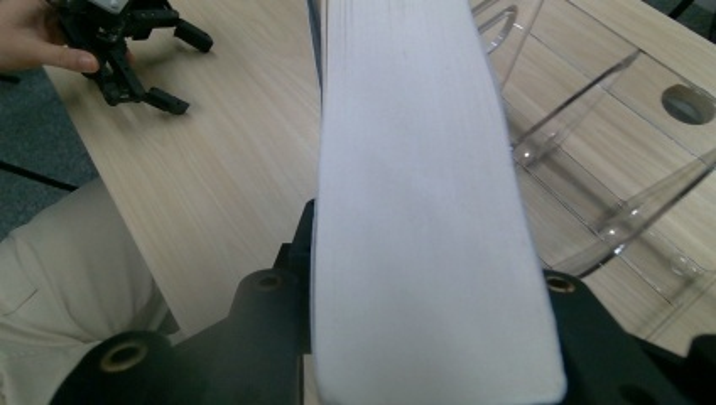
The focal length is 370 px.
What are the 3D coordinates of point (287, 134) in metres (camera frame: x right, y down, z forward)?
(-0.073, -0.071, 0.384)

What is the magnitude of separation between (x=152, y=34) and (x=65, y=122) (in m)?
1.11

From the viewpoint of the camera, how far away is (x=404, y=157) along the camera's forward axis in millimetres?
77

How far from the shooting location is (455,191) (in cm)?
7.4

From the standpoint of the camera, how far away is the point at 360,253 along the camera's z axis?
7.0cm

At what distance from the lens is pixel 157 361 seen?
0.06 metres

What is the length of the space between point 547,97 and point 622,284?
193 millimetres

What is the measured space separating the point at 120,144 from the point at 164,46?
140 millimetres

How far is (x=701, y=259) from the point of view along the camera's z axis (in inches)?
12.17

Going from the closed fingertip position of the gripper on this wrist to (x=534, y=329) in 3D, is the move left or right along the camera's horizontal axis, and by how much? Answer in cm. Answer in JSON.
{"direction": "right", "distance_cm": 2.2}

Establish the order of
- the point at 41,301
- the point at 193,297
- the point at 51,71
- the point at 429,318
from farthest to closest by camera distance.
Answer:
the point at 51,71, the point at 41,301, the point at 193,297, the point at 429,318

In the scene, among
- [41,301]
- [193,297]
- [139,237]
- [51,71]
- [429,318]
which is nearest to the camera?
[429,318]

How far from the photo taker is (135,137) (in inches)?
15.60

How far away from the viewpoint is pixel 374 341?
6.5 centimetres

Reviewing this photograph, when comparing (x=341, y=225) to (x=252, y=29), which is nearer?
(x=341, y=225)

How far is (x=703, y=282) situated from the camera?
302 millimetres

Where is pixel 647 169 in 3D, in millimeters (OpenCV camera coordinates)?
(272, -30, 341)

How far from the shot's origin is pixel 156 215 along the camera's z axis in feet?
1.18

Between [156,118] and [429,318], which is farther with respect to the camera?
[156,118]

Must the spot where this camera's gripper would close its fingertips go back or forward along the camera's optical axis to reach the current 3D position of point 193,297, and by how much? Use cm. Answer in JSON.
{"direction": "forward", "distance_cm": 21.3}

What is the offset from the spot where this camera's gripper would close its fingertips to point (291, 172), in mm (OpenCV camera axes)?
(-74, -35, 253)

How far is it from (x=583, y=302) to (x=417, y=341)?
35mm

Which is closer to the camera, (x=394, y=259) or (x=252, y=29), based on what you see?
(x=394, y=259)

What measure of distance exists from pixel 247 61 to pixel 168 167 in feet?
0.50

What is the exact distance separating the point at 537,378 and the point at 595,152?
1.177ft

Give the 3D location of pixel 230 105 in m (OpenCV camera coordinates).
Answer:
(-0.140, -0.107, 0.405)

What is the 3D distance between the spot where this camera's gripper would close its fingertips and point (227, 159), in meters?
0.31
